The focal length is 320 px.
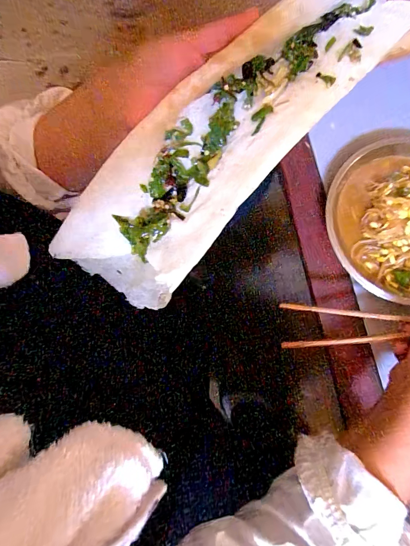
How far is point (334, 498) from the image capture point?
0.865ft

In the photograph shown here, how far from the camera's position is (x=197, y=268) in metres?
0.403

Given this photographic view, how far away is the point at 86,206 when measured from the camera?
0.250 metres

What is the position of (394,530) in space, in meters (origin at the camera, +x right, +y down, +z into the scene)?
(0.138, 0.179, 0.257)

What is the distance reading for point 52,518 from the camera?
0.625 ft

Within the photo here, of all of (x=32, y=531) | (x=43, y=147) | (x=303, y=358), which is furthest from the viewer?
(x=303, y=358)

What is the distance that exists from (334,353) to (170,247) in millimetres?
254

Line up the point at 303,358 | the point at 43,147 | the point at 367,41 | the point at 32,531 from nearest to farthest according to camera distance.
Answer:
the point at 32,531 < the point at 367,41 < the point at 43,147 < the point at 303,358

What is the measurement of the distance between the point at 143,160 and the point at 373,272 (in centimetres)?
28.8

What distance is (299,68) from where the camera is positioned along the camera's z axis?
223 millimetres

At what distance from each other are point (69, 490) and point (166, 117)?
0.236m

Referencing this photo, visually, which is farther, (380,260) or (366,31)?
(380,260)

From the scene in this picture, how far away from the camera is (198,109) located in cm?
23.7

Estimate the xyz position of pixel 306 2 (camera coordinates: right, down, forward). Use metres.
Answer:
(0.076, -0.206, 0.201)

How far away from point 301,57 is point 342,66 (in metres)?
0.034

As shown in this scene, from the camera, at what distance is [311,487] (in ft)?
0.911

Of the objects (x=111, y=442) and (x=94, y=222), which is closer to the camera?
(x=111, y=442)

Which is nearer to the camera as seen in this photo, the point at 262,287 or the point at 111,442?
the point at 111,442

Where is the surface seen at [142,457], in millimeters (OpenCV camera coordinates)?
(-38, 112, 239)

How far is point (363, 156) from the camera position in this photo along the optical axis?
1.142 feet

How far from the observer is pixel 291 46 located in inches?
8.61

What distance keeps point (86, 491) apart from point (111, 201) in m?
0.178
